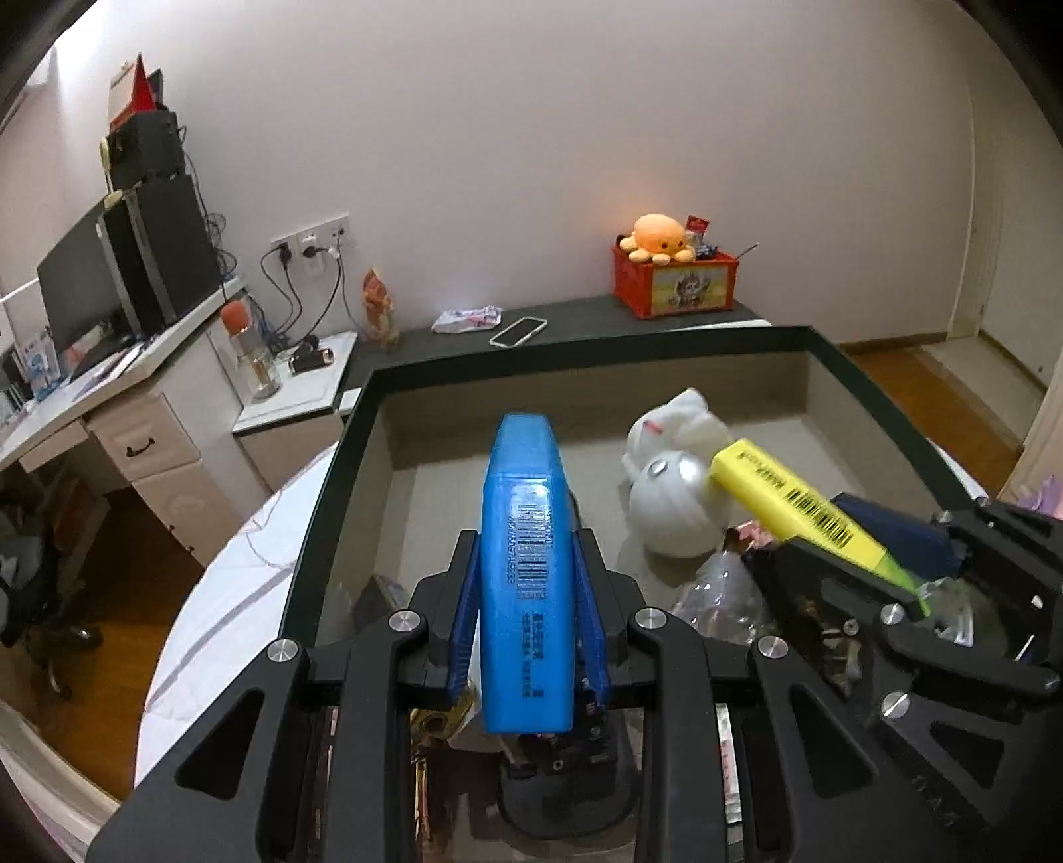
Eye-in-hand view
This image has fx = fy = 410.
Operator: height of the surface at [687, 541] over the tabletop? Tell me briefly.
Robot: It's 2.5 cm up.
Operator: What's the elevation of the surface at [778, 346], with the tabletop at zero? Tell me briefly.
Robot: It's 4.0 cm up.
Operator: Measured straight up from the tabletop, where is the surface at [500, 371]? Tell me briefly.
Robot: It's 4.0 cm up.
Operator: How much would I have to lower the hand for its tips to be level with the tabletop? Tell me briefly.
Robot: The drop is 4.6 cm.
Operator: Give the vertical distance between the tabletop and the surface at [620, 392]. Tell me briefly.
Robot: Its height is 2.1 cm.
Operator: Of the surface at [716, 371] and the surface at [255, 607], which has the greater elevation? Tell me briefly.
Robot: It's the surface at [716, 371].
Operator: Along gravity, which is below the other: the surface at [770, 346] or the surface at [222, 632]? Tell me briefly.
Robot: The surface at [222, 632] is lower.
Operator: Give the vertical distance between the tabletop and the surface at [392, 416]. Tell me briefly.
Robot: Its height is 2.7 cm.
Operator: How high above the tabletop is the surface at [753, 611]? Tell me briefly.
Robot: Its height is 2.5 cm.
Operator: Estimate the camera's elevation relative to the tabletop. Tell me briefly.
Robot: It's 15.7 cm up.
